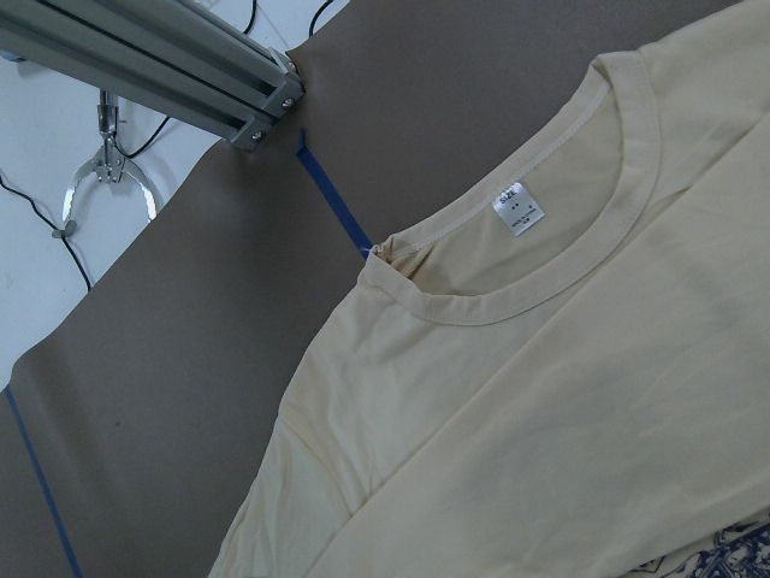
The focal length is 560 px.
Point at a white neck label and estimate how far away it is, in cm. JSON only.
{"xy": [519, 212], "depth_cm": 32.5}
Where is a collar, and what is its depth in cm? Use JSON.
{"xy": [531, 301], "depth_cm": 31.9}
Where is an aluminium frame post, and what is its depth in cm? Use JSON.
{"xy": [157, 48], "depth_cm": 30.1}
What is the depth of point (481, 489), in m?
0.326
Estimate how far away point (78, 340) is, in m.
0.502
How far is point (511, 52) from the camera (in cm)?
33.1
